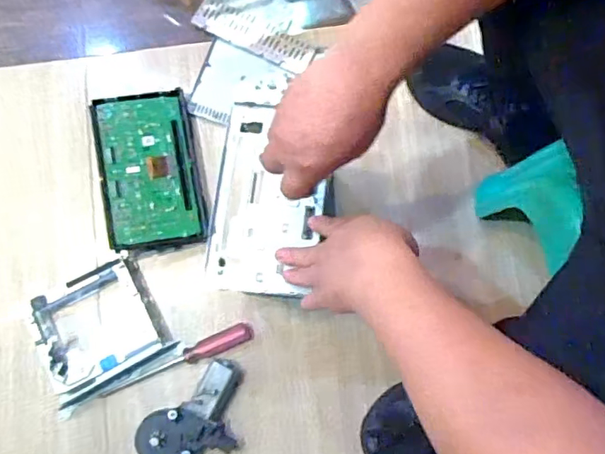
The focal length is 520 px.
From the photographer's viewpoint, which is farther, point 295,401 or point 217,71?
point 217,71

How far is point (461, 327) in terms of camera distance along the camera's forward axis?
31.0cm

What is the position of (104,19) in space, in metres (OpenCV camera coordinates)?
(-0.285, -0.300, 0.771)

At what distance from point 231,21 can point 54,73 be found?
0.869 feet

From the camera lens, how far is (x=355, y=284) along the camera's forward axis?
361 millimetres

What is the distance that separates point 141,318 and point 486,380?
50.9 cm

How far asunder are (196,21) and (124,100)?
0.160m

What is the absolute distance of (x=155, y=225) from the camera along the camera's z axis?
684mm

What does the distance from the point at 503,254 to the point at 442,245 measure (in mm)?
80

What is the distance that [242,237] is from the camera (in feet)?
1.794

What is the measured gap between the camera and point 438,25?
0.333 m

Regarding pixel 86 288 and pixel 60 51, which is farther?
pixel 60 51

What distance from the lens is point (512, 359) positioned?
0.955 ft

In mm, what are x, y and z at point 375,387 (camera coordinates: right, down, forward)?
(94, 205, 662)

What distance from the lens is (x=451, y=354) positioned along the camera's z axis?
0.960ft

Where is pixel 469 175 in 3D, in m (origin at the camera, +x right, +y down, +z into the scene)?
(0.231, -0.072, 0.707)

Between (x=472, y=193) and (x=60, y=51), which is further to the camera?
(x=60, y=51)

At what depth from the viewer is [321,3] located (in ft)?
2.462

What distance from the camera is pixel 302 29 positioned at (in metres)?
0.746

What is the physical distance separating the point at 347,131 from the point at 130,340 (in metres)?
0.445

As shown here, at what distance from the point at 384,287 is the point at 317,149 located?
0.116m
